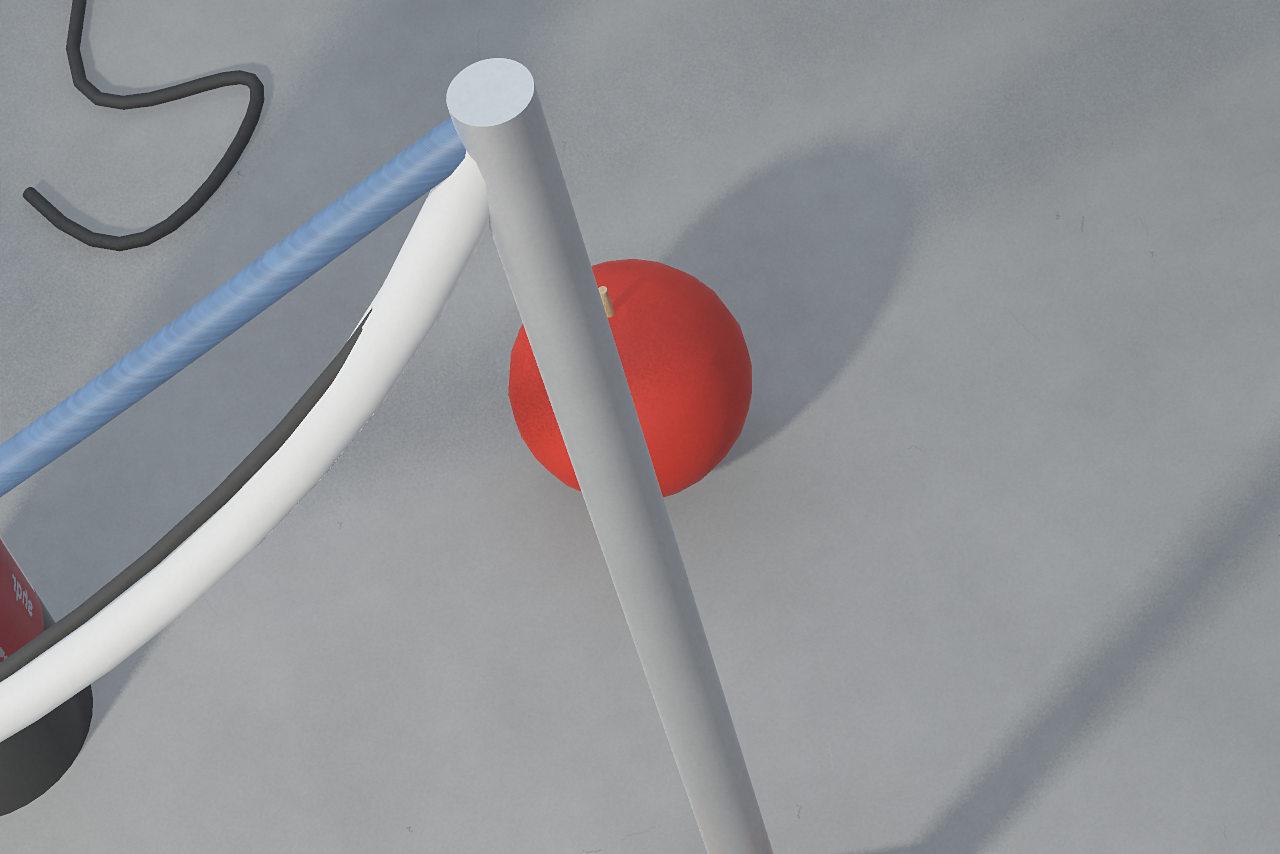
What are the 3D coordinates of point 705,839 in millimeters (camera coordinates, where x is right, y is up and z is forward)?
(14, -88, 647)

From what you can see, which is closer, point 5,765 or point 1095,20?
point 5,765

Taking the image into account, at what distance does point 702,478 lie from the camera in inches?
31.90

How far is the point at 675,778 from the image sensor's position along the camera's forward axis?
77.4cm

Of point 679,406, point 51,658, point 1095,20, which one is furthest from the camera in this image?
point 1095,20

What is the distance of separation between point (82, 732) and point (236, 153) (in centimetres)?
20.0

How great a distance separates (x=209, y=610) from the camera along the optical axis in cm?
82.9

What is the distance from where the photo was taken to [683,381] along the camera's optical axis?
78.2 centimetres

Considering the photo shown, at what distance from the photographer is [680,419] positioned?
0.783 metres

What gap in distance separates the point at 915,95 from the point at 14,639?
1.011 feet

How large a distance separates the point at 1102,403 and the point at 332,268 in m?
0.231

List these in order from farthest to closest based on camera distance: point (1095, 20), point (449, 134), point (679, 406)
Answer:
1. point (1095, 20)
2. point (679, 406)
3. point (449, 134)

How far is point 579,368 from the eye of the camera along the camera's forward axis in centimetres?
50.4

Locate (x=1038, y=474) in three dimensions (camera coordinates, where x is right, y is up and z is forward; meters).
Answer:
(0.106, -0.013, 0.807)

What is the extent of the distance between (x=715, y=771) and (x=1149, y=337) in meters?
0.259

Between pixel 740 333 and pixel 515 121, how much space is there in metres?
0.354

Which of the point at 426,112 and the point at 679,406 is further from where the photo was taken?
the point at 426,112

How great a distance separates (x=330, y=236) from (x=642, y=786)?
32.5cm

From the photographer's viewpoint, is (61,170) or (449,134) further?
(61,170)

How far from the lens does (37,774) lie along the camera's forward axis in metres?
0.798

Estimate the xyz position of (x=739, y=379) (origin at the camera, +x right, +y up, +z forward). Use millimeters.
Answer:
(26, 12, 796)

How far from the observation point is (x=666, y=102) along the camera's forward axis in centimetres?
90.5

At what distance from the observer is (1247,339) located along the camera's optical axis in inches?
32.26
